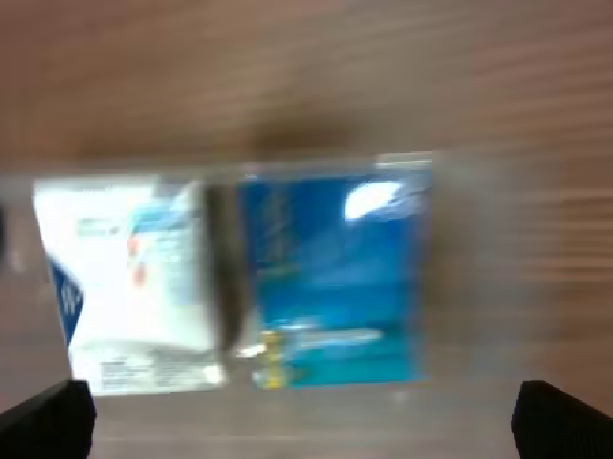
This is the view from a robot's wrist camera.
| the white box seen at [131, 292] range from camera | 9 inches |
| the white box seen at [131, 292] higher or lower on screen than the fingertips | higher |
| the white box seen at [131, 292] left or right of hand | left |
